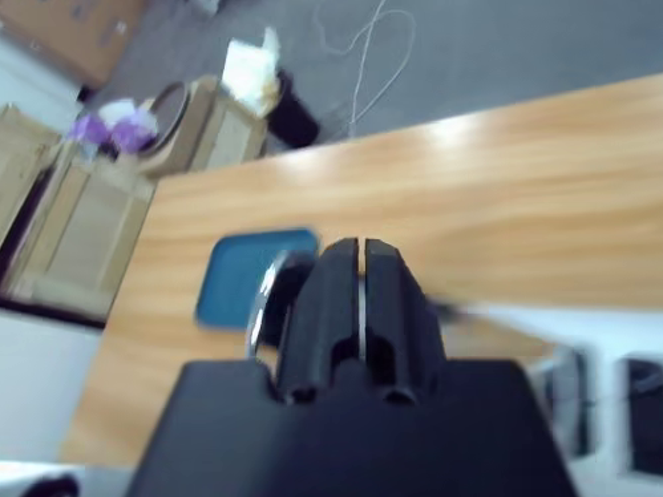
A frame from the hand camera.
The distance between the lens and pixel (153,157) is 163.1 cm.
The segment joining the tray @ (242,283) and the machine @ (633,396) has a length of 57.0 cm.
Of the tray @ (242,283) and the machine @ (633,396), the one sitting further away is the tray.
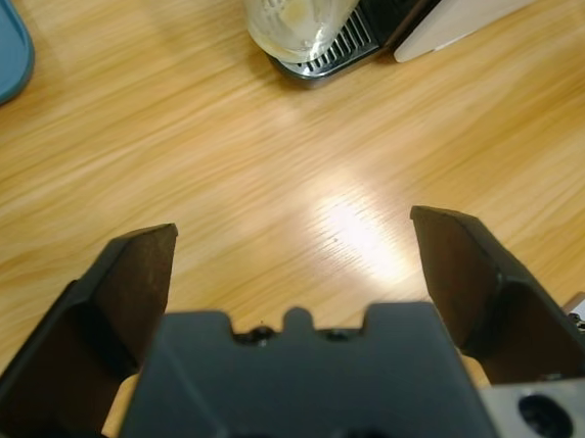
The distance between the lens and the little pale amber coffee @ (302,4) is 16.9 cm.
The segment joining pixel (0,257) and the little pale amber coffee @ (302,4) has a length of 23.5 cm.
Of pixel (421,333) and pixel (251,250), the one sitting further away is pixel (251,250).
